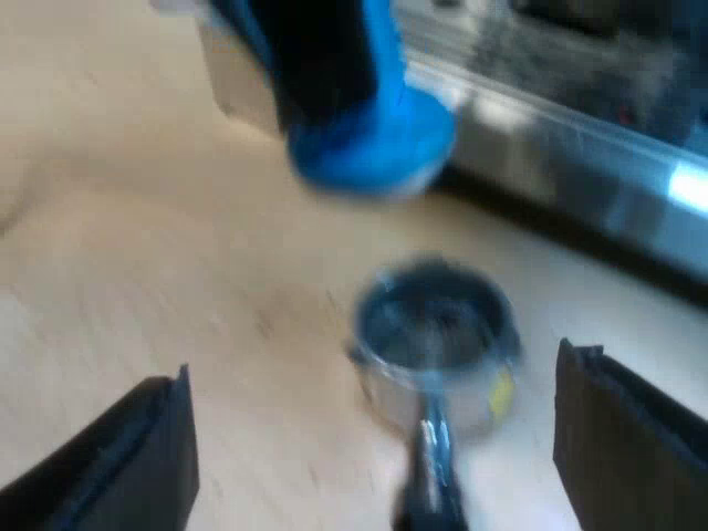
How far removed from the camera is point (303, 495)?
244mm

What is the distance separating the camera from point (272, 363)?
28.1 centimetres

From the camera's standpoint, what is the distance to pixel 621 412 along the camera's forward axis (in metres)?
0.091

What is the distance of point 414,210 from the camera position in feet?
1.118

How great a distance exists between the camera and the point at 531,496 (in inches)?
9.57

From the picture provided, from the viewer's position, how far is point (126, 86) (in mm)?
420

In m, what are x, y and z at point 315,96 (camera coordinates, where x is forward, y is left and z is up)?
(0.179, 0.013, 0.048)

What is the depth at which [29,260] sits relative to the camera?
0.322 meters

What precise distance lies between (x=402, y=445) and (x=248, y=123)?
219 mm

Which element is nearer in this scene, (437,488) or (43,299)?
(437,488)

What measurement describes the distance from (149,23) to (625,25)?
312 millimetres

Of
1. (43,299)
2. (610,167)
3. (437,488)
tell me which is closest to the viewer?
(437,488)

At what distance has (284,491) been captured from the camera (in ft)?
0.804

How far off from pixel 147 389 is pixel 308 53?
105 millimetres

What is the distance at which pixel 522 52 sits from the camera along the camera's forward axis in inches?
12.87

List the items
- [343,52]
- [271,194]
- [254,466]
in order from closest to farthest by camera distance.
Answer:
[343,52] < [254,466] < [271,194]

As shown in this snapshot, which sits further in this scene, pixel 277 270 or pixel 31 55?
pixel 31 55

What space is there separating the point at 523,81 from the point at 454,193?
65 millimetres

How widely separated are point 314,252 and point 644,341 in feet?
0.496

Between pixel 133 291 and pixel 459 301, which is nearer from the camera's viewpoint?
pixel 459 301

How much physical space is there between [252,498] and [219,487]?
0.043 ft

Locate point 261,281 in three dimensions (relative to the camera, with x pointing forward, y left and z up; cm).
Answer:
(31.2, 4.7, -0.2)

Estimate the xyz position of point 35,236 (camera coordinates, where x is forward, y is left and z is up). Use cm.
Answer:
(33.3, 16.0, 2.0)
